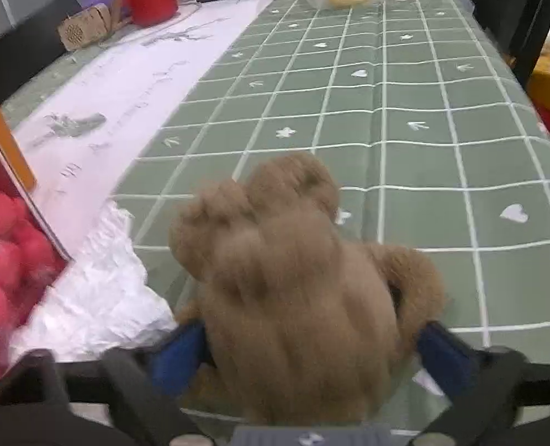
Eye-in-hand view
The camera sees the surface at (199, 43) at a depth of 53.4 cm.
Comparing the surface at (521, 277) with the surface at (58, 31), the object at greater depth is the surface at (58, 31).
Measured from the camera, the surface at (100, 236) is 18.7 cm away.
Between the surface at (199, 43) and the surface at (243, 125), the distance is 28.2 cm.
